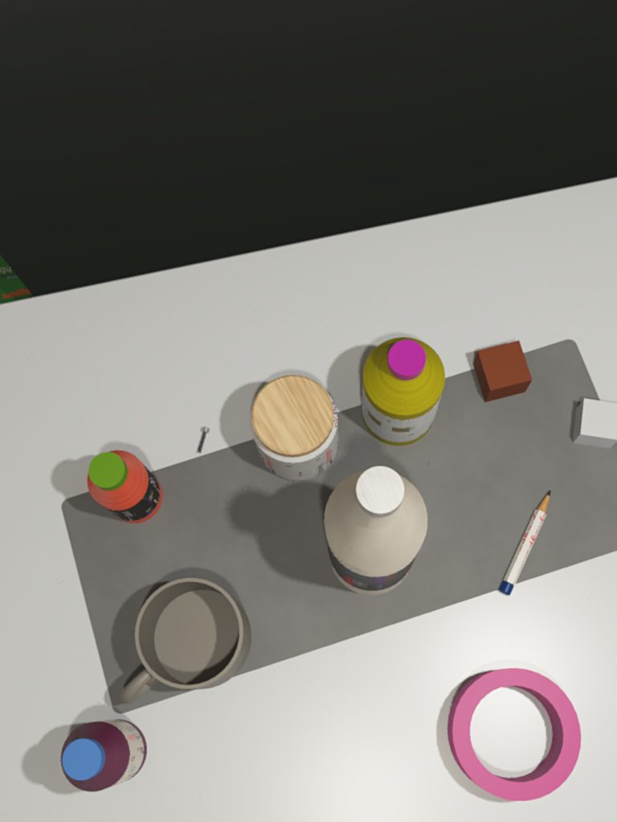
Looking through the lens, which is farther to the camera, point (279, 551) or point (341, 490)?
point (279, 551)

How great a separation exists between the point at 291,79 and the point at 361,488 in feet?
2.07

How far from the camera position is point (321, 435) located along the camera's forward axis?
2.825 ft

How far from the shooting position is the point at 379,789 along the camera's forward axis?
0.88 meters

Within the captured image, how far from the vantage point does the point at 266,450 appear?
0.88 m

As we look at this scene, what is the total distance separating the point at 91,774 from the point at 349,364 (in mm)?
431

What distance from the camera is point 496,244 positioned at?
1011 mm

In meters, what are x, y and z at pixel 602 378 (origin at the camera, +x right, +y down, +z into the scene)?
(0.277, -0.031, 0.971)

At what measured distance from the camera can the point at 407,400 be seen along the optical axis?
84.4 centimetres

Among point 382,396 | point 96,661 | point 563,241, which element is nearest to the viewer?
point 382,396

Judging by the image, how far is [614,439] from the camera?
36.21 inches

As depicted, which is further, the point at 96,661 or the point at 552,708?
the point at 96,661

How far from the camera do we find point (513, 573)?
0.92m

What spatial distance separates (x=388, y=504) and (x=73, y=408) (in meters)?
0.44

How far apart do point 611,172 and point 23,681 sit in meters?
1.09

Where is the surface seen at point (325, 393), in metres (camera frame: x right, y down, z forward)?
(0.015, -0.015, 0.871)

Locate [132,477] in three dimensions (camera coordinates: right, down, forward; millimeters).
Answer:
(-148, 56, 861)

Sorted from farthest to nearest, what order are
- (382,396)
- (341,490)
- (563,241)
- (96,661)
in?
1. (563,241)
2. (96,661)
3. (382,396)
4. (341,490)

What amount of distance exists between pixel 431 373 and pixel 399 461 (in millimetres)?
138

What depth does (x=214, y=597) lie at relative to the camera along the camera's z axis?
0.93 metres

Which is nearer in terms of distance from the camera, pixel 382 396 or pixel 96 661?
pixel 382 396

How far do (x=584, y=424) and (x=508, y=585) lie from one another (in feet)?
0.53

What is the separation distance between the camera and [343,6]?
3.347 ft
